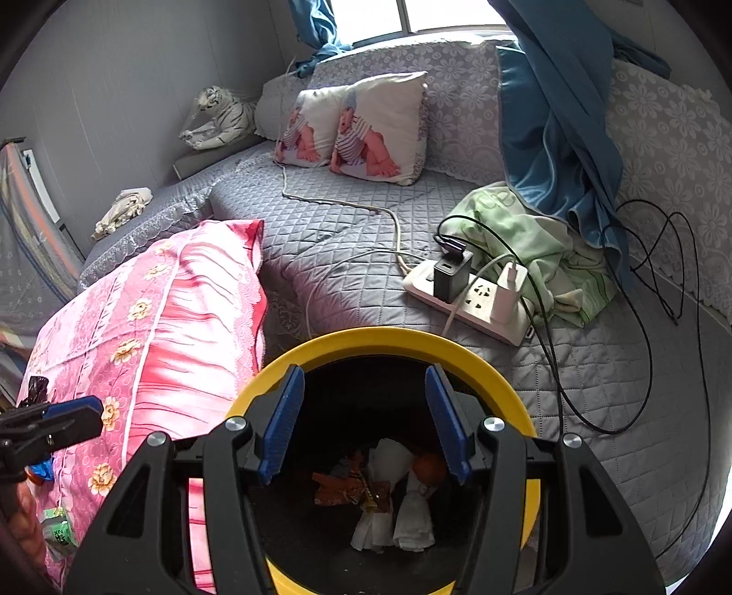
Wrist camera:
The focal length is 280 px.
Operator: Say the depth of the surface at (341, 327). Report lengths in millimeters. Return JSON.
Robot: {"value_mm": 462}
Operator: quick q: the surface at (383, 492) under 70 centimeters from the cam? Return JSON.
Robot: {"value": true}
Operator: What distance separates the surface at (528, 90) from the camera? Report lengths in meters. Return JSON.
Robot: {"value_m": 0.420}
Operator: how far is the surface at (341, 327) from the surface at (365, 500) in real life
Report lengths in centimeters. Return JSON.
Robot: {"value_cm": 27.3}
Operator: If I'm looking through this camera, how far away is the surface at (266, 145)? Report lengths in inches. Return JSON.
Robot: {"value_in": 63.7}
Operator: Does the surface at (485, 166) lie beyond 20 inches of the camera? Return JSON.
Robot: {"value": true}
